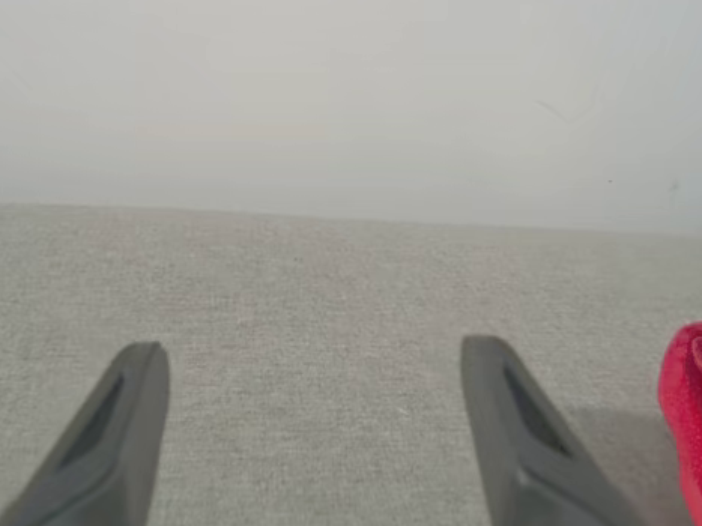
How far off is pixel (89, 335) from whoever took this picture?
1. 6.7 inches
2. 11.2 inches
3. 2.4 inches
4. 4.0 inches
2
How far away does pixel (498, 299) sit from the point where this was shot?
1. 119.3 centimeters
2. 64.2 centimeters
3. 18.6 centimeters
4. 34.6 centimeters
4
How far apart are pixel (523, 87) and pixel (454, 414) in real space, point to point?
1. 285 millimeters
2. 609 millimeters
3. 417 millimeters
3
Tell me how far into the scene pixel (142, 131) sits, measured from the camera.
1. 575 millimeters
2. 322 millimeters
1
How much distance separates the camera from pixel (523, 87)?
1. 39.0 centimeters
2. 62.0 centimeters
2
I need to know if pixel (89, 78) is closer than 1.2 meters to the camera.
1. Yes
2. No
1
